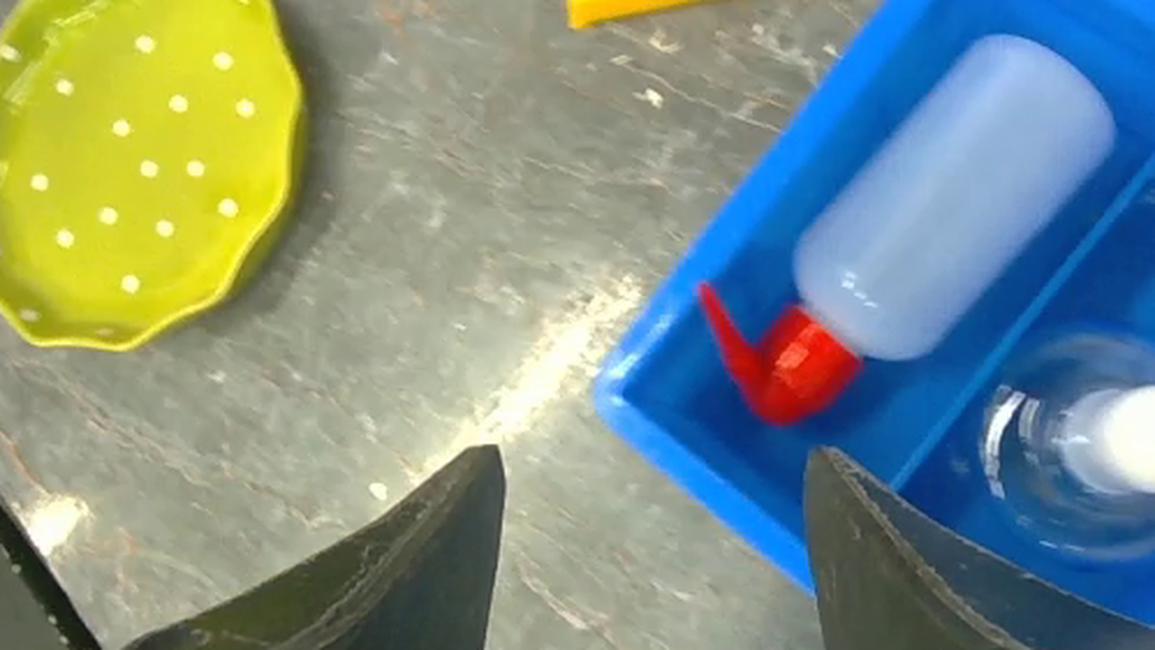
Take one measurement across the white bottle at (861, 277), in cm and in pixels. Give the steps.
Real size ≈ 14.6 cm
Opposite edges: (740, 387), (1085, 78)
Apparent size = sqrt((1085 - 740)^2 + (387 - 78)^2) = 463 px
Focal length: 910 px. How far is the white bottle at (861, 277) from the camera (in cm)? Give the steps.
Depth = focal length * real size / apparent size = 910 * 14.6 / 463 = 28.7 cm
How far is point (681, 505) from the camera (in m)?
0.355
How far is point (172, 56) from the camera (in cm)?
43.0
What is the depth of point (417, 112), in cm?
40.6
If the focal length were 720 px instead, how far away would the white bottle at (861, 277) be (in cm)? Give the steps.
Depth = focal length * real size / apparent size = 720 * 14.6 / 463 = 22.7 cm
